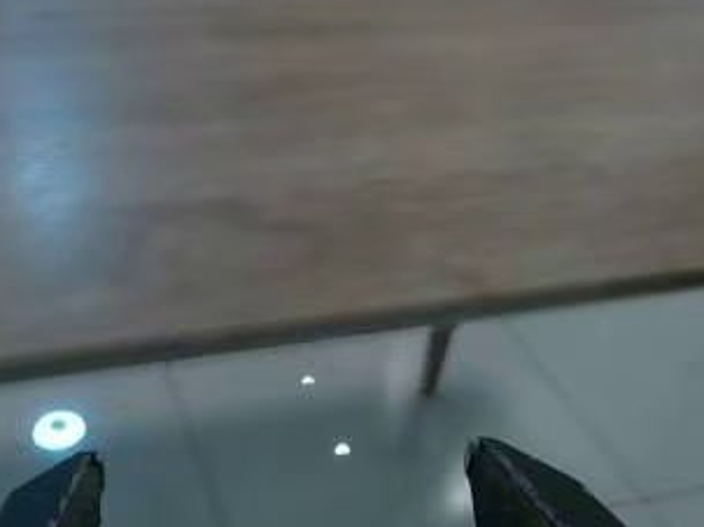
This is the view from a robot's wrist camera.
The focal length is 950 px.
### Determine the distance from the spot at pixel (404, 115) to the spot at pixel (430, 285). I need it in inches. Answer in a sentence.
The spot at pixel (404, 115) and the spot at pixel (430, 285) sit about 4.3 in from each other.

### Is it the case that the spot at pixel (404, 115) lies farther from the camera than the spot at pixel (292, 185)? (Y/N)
Y

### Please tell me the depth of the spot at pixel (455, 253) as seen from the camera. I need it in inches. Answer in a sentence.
Seen from the camera, the spot at pixel (455, 253) lies at a depth of 12.1 in.

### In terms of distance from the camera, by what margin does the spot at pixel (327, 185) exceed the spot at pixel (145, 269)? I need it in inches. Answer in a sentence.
The depth of the spot at pixel (327, 185) exceeds that of the spot at pixel (145, 269) by 2.2 in.

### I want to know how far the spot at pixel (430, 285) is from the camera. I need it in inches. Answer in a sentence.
The camera is separated from the spot at pixel (430, 285) by 11.5 in.

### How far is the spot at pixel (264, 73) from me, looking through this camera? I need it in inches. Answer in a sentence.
Measured from the camera, the spot at pixel (264, 73) is 15.5 in away.

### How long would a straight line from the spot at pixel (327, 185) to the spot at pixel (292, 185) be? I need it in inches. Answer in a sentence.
A straight line from the spot at pixel (327, 185) to the spot at pixel (292, 185) would be 0.5 in long.

